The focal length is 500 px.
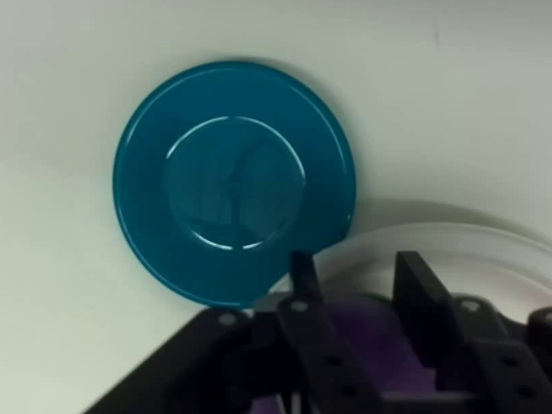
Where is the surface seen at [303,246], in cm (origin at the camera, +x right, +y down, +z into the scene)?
(1.1, 1.6, 20.3)

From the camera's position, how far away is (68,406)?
224 millimetres

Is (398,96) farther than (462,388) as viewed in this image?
Yes

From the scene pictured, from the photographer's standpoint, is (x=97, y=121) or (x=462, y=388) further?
(x=97, y=121)

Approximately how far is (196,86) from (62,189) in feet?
0.252

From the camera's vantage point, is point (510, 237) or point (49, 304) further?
point (49, 304)

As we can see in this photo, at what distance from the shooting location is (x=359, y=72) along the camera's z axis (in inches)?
8.01

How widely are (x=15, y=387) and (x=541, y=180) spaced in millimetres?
245

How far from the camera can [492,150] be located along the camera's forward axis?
0.200 m

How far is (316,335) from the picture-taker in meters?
0.108

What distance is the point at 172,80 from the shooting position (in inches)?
7.88

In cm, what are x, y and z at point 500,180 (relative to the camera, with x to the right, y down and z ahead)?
(8.9, -1.0, 20.1)

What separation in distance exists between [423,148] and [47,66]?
16.3 cm

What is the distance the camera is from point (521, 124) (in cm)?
19.9

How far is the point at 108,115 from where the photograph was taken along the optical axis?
21.4 centimetres

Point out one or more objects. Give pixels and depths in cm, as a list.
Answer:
- purple plushie (377,343): 15.6 cm

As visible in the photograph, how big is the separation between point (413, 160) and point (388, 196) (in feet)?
0.057

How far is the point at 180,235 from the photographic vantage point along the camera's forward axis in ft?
0.685
